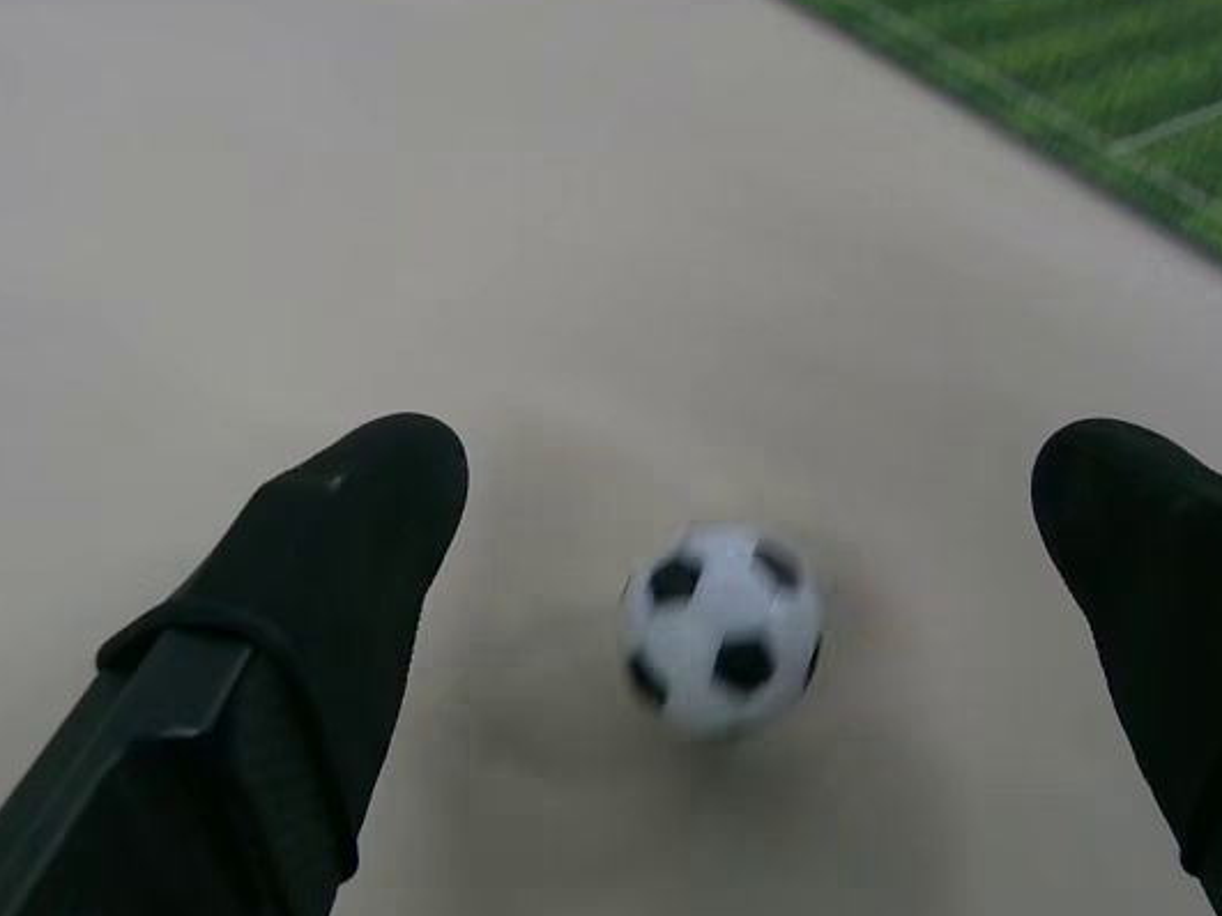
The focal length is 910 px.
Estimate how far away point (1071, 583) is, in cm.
9.8
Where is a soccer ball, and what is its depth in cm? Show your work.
Location: (723, 615)
Edges: (722, 525), (722, 735)
Apparent size = 735 - 525 = 210 px
True size ~ 2.2 cm
Distance from the camera = focal length * true size / apparent size = 910 * 2.2 / 210 = 9.5 cm
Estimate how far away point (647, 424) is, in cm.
13.9
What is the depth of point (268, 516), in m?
0.07
